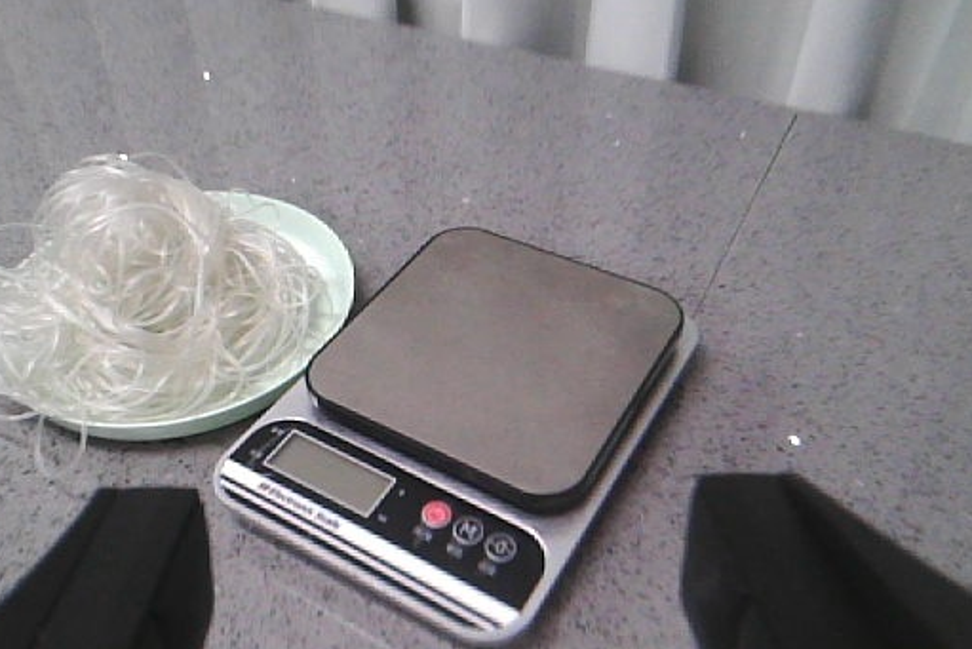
**Is the scale more than 60mm in width?**
yep

**What's the distance from my viewpoint to the plate (mm)? Roughly is fine.**
525mm

**what depth is the scale at
Answer in mm. Roughly is fine.**
385mm

